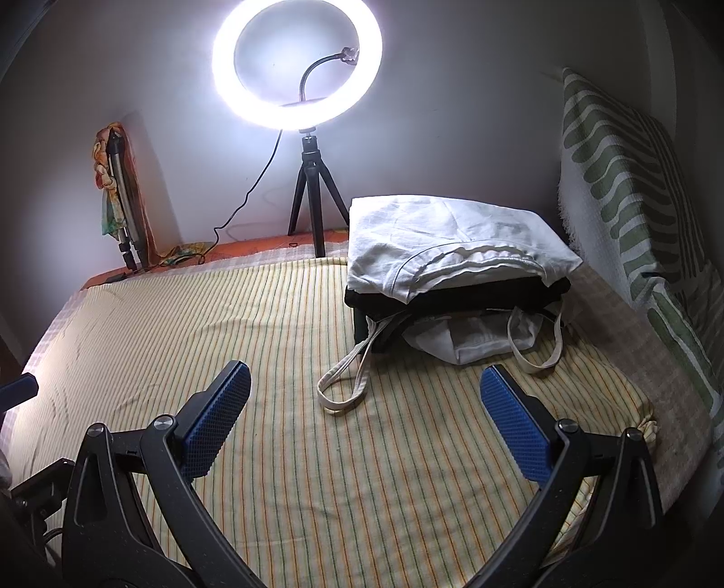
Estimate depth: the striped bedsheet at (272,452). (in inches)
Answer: Around 8.0 inches.
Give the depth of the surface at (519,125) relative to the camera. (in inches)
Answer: Around 17.8 inches.
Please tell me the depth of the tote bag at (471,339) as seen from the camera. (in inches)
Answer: Around 10.6 inches.
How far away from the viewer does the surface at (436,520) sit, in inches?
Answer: Around 5.7 inches.
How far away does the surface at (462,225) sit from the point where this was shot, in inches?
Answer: Around 12.6 inches.
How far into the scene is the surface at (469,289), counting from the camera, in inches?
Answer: Around 10.7 inches.
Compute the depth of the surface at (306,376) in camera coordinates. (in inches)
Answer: Around 10.6 inches.
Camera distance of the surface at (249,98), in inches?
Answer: Around 13.4 inches.
